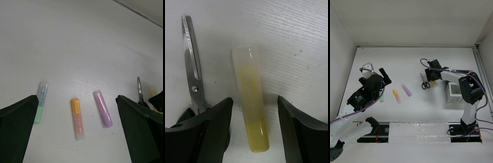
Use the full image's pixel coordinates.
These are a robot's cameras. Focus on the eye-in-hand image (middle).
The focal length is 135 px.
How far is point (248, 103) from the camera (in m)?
0.14
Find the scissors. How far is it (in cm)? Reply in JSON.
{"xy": [193, 81], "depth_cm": 14.1}
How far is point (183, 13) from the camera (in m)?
0.12
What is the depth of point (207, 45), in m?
0.13
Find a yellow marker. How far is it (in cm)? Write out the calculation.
Location: (250, 112)
Edge pixels: (243, 48), (257, 152)
Span in the image = sqrt((257 - 243)^2 + (152 - 48)^2) = 105 px
Actual span: about 11.6 cm
Depth = focal length * actual span / span in the image = 135 * 11.6 / 105 = 14.9 cm
